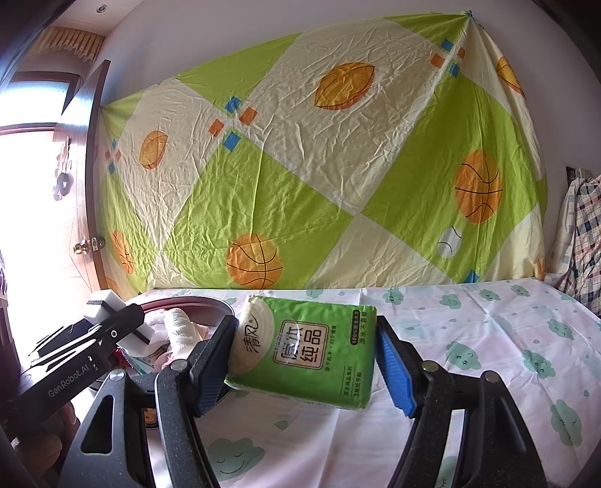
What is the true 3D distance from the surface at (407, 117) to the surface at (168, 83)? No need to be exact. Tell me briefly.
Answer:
About 68 centimeters apart.
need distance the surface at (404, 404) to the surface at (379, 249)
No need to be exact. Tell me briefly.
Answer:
Around 44 centimeters.
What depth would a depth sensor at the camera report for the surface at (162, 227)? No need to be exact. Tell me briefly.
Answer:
58 centimeters.
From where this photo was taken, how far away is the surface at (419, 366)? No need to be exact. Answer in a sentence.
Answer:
It's about 7 centimeters away.
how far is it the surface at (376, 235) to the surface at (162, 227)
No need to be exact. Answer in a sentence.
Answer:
My estimate is 58 centimeters.
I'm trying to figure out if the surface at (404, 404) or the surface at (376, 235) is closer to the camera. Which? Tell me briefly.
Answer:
Looks like the surface at (404, 404).
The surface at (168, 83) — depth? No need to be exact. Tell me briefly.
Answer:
Estimated at 46 centimeters.
